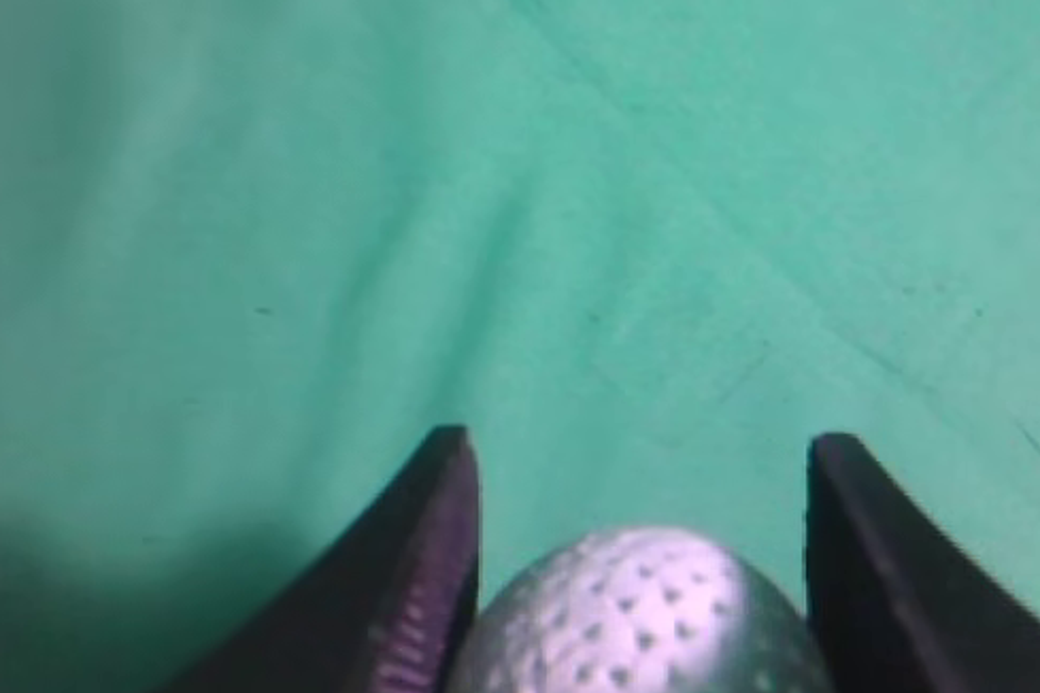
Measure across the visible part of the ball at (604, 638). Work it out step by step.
Real span ≈ 3.2 cm
Edges: (468, 638), (811, 638)
Apparent span = 811 - 468 = 343 px
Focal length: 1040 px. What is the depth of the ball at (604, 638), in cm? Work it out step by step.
Depth = focal length * real span / apparent span = 1040 * 3.2 / 343 = 9.7 cm
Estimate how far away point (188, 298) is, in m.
0.25
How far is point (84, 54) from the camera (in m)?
0.28
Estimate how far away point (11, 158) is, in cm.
26.4
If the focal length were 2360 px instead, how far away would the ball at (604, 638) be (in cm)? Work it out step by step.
Depth = focal length * real span / apparent span = 2360 * 3.2 / 343 = 22.0 cm
